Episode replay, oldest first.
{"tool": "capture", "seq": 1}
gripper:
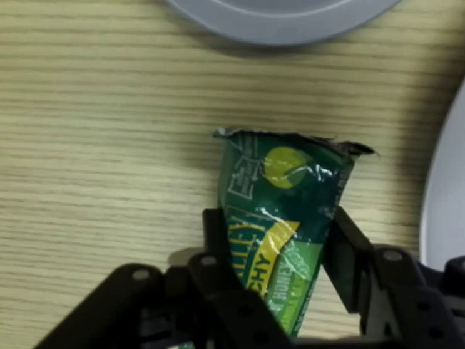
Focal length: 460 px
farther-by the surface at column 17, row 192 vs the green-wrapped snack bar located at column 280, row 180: 40 millimetres
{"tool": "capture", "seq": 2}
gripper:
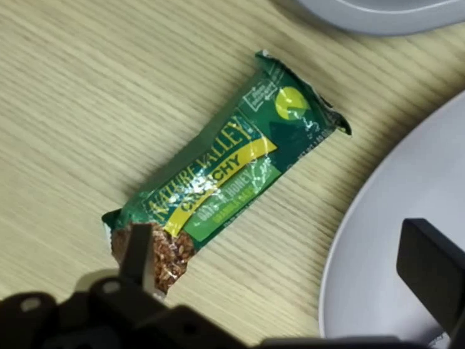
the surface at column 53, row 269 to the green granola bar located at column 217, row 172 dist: 124 millimetres
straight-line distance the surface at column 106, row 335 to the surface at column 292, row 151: 123 millimetres
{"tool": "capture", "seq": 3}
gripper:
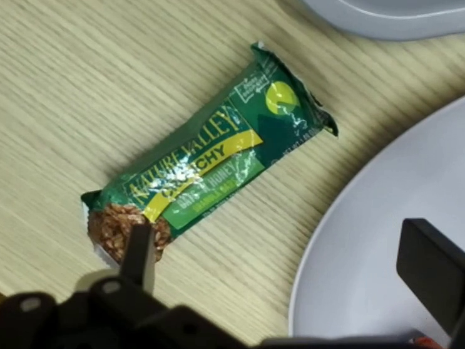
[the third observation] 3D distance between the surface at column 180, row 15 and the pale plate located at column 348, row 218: 126 millimetres
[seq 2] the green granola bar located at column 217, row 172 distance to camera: 213 millimetres
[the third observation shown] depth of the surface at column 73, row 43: 219 millimetres
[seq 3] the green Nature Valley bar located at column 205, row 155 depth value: 209 millimetres
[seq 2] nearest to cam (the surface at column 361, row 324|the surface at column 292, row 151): the surface at column 292, row 151
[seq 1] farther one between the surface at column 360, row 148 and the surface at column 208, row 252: the surface at column 360, row 148
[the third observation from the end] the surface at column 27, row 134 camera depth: 186 millimetres
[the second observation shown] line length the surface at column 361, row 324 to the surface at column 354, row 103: 121 millimetres
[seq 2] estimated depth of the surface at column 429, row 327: 256 millimetres
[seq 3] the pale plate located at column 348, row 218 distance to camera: 232 millimetres
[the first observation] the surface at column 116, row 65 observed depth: 176 millimetres
